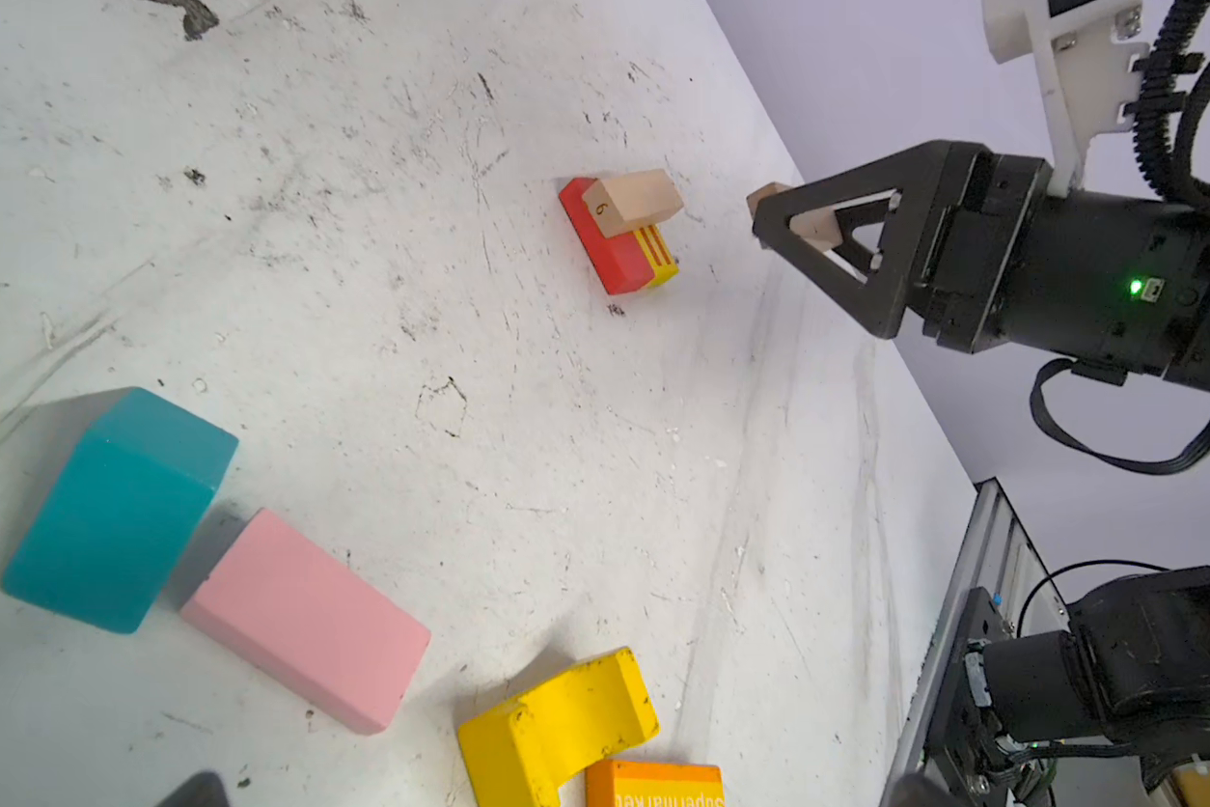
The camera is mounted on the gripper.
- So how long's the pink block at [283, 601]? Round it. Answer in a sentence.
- The span of the pink block at [283, 601] along its longest direction is 0.06 m.
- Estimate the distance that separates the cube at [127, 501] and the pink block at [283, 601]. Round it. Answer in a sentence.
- The segment joining the cube at [127, 501] and the pink block at [283, 601] has a length of 0.04 m.
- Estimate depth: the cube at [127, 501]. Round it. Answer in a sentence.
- The camera sees the cube at [127, 501] at a depth of 0.15 m.
